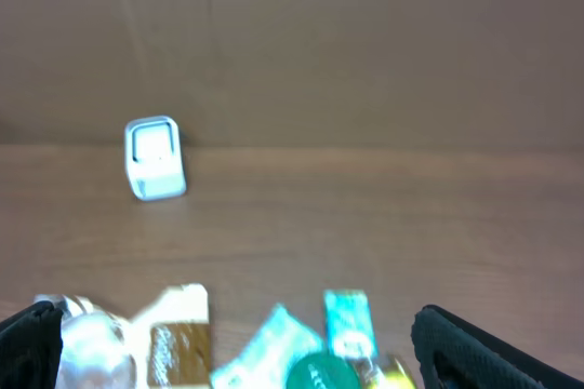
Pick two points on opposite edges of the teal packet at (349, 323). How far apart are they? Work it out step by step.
Actual span ≈ 4.8 cm
Opposite edges: (327, 326), (371, 322)
Span in the image = √((371 − 327)² + (326 − 322)²) = 44 px
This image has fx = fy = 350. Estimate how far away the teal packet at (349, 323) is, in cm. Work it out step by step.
Depth = focal length × actual span / span in the image = 350 × 4.8 / 44 = 38.2 cm
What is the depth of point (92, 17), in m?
0.579
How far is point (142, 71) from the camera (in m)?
0.633
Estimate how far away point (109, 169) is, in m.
0.689
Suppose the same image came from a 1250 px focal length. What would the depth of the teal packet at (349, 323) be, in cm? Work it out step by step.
Depth = focal length × actual span / span in the image = 1250 × 4.8 / 44 = 136.4 cm
